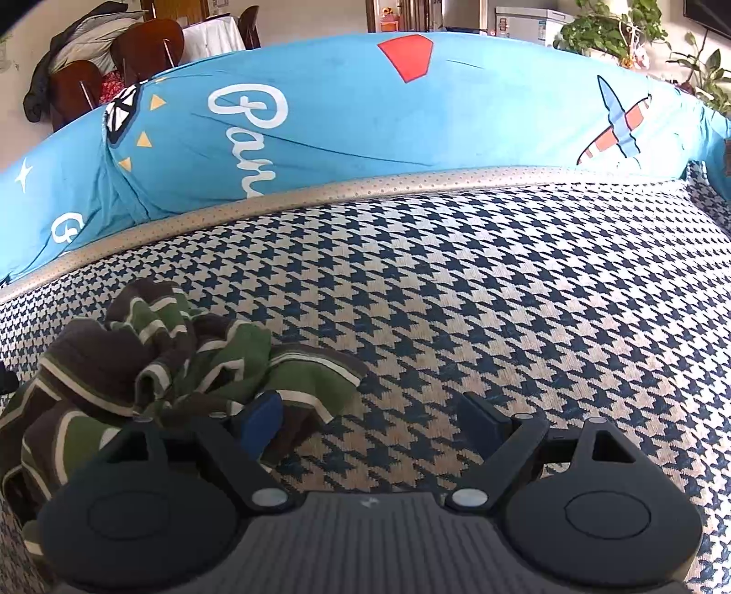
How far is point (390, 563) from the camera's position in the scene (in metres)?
0.042

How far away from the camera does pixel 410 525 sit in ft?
0.165

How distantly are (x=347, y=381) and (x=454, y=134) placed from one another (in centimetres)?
29.7

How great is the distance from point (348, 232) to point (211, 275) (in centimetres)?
12.7

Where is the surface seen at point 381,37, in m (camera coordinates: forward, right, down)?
(0.277, 0.014, -0.305)

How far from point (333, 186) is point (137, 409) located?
28.6 cm

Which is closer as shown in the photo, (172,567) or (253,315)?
(172,567)

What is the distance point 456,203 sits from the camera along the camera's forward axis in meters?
0.323

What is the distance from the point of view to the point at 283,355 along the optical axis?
0.670 ft

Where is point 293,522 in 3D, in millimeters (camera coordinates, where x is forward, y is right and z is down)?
(50, -13, 35)

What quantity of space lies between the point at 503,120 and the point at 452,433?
0.344 meters

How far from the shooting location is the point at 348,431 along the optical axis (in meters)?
0.189

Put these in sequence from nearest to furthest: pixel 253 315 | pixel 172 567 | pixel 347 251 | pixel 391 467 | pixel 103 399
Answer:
pixel 172 567 → pixel 103 399 → pixel 391 467 → pixel 253 315 → pixel 347 251

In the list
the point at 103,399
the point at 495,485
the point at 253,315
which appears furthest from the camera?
the point at 253,315

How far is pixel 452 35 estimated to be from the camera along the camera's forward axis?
0.926ft

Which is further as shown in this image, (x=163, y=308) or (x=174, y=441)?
(x=163, y=308)

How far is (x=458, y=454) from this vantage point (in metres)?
0.176

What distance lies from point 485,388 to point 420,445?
5.4cm

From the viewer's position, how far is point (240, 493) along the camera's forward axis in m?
0.057

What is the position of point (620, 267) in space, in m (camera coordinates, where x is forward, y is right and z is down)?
(0.251, 0.234, -0.046)

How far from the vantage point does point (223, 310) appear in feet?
0.820

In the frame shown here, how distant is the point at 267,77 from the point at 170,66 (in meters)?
1.362
